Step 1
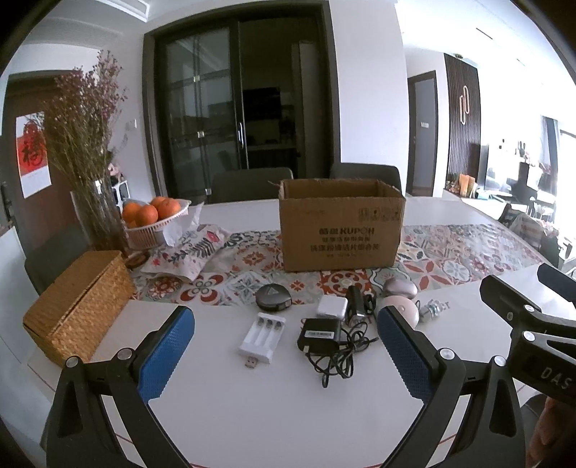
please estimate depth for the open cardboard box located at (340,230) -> 0.385 metres
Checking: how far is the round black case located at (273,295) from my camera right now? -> 0.341 metres
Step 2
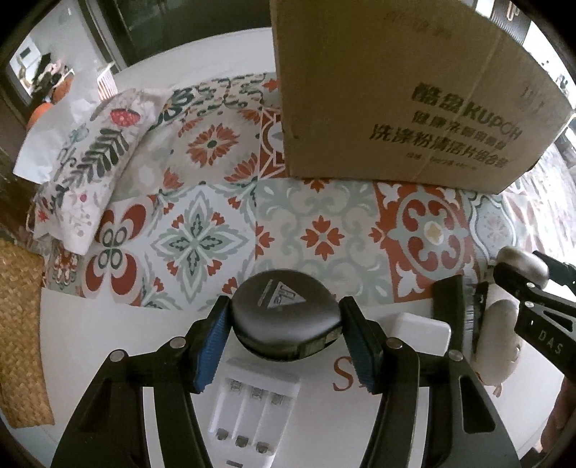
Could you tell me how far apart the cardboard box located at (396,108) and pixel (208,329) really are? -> 0.134 metres
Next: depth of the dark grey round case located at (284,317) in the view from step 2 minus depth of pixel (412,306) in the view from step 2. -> -0.037 metres
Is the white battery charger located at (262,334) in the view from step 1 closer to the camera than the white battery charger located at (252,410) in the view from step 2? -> No
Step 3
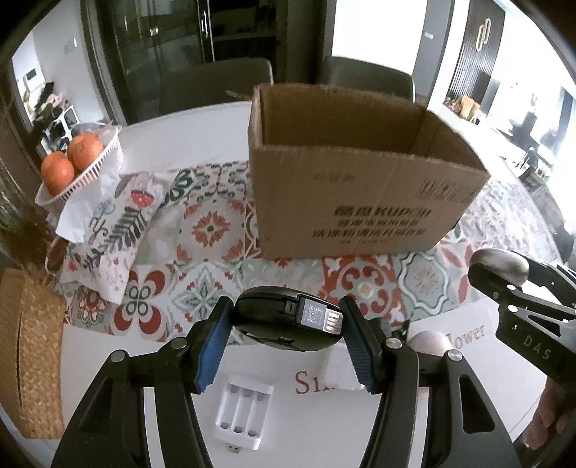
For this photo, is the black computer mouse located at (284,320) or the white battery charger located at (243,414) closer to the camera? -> The black computer mouse
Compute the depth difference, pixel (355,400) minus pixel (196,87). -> -0.317 metres
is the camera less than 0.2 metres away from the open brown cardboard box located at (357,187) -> Yes
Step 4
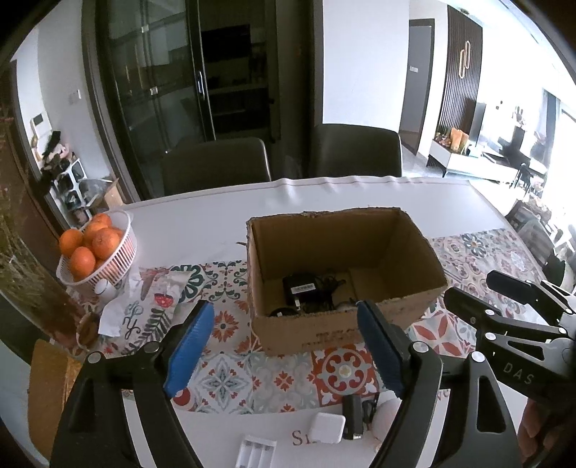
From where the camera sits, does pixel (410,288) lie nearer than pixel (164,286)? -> Yes
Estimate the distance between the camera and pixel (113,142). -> 1.126 metres
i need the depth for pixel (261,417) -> 0.241 metres
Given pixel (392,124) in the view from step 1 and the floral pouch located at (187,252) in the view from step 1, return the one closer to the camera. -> The floral pouch located at (187,252) in the view from step 1
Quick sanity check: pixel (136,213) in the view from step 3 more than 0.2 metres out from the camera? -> Yes
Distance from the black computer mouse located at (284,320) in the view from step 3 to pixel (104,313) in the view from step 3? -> 0.277 metres
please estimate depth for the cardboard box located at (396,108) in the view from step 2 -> 0.086 metres
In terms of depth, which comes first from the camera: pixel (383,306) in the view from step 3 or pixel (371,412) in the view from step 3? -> Pixel (371,412) in the view from step 3
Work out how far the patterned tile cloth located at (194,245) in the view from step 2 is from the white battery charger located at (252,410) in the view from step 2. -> 0.121 metres
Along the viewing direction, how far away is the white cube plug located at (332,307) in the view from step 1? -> 0.307 metres
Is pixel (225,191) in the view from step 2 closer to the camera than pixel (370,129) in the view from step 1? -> Yes
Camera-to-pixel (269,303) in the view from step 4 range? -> 0.360 metres
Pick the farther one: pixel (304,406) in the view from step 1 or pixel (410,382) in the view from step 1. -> Pixel (304,406) in the view from step 1
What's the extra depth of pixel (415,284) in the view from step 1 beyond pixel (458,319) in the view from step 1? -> 0.096 metres
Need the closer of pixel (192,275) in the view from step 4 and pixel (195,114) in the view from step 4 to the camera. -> Pixel (192,275) in the view from step 4
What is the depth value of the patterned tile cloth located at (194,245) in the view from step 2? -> 0.153 metres
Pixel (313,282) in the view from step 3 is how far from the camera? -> 0.245 metres
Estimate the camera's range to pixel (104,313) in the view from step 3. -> 0.211 metres
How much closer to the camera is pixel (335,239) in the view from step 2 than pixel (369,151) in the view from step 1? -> 1.365 metres
